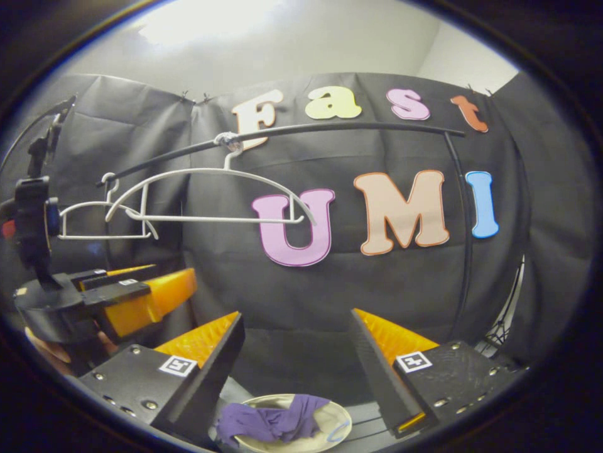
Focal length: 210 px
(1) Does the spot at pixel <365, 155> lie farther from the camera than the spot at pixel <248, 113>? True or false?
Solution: False.
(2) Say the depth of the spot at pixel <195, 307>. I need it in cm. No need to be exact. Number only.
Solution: 76
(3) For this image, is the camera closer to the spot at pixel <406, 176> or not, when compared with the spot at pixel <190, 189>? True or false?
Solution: True.
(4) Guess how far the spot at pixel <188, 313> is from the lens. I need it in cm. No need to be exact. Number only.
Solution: 72
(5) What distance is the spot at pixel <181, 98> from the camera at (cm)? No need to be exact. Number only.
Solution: 81
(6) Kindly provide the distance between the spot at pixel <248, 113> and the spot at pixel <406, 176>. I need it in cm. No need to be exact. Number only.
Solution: 78
